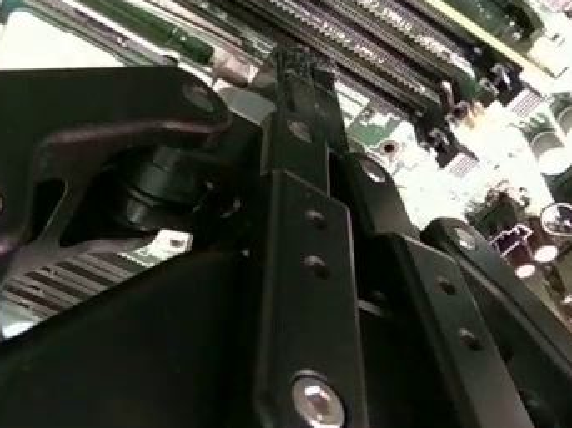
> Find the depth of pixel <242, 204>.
About 11.1 cm
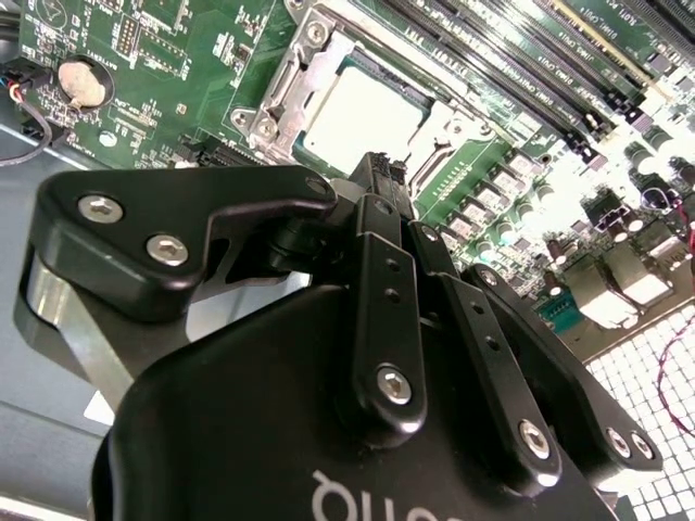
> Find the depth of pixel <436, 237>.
About 13.6 cm
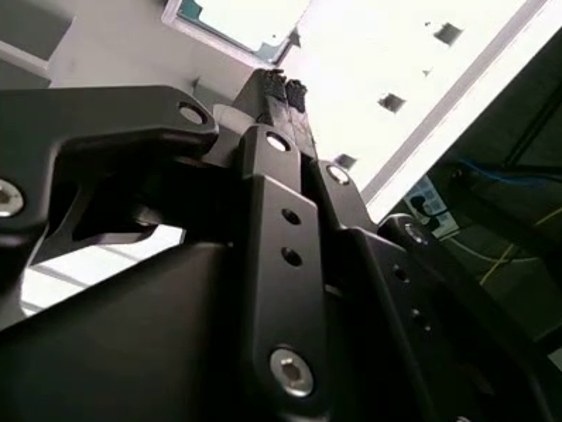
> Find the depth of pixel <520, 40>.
About 26.0 cm
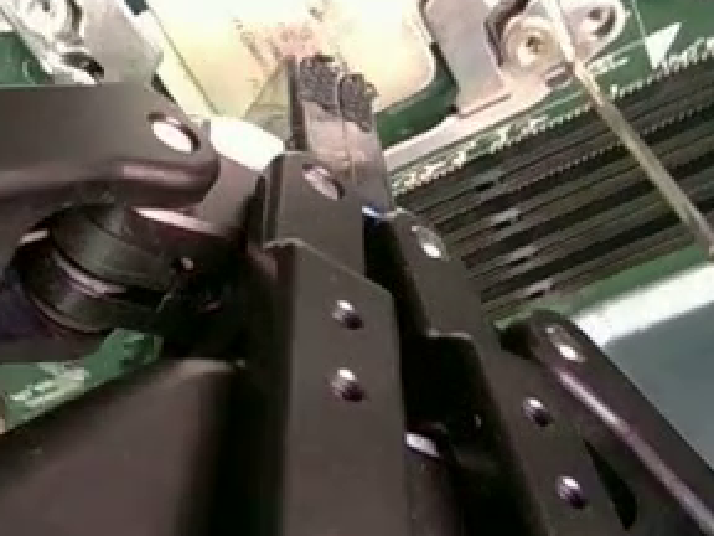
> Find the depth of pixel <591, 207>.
About 20.6 cm
